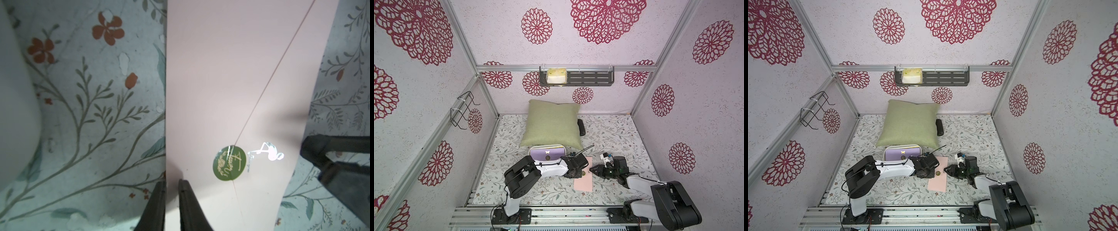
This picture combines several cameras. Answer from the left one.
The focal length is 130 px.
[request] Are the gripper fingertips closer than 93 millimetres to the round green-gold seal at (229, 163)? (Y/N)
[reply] Y
